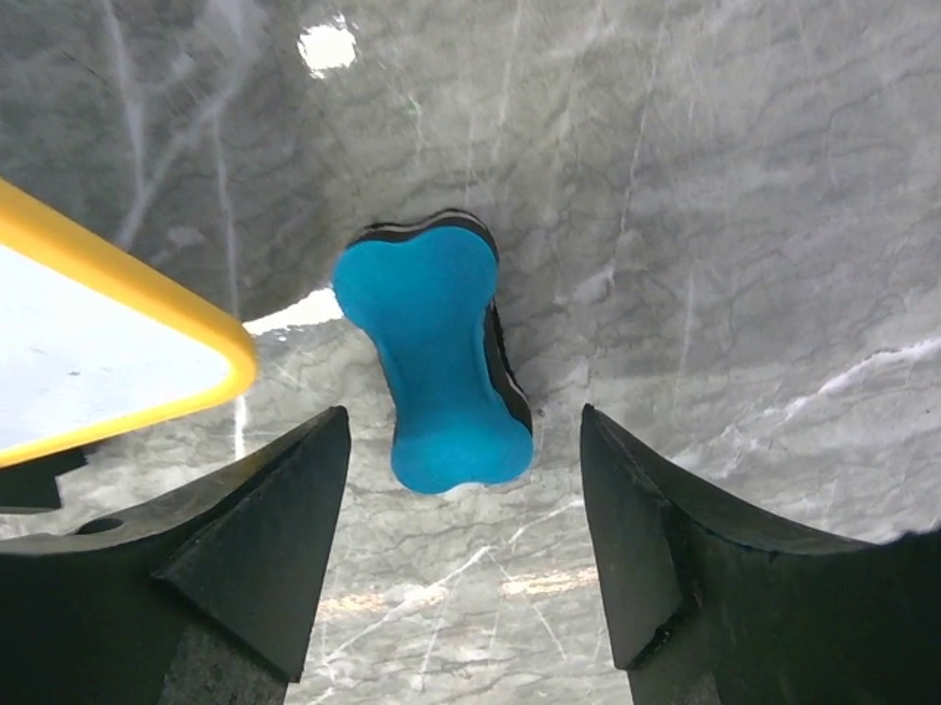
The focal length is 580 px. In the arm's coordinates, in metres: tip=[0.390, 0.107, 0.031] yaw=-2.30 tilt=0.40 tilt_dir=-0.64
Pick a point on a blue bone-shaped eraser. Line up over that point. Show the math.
Blue bone-shaped eraser: pixel (433, 353)
Going straight down, the gripper lands at: (461, 421)
Gap right in the image ~ -0.007 m
Gap up in the image ~ 0.019 m
Image right, in the arm's axes = (cos(yaw), sin(yaw)) = (cos(-2.30), sin(-2.30)) = (-0.666, -0.746)
Image up, in the arm's axes = (-sin(yaw), cos(yaw)) = (0.746, -0.666)
Move = gap right * image right + gap up * image up = -0.007 * (-0.666, -0.746) + 0.019 * (0.746, -0.666) = (0.019, -0.007) m
New position = tip + move = (0.390, 0.107) + (0.019, -0.007) = (0.409, 0.100) m
Length of the move = sqrt(0.019**2 + (-0.007)**2) = 0.02025 m
Lined up before the move (within 0.02 m)? 0.02025 >= 0.02, so no
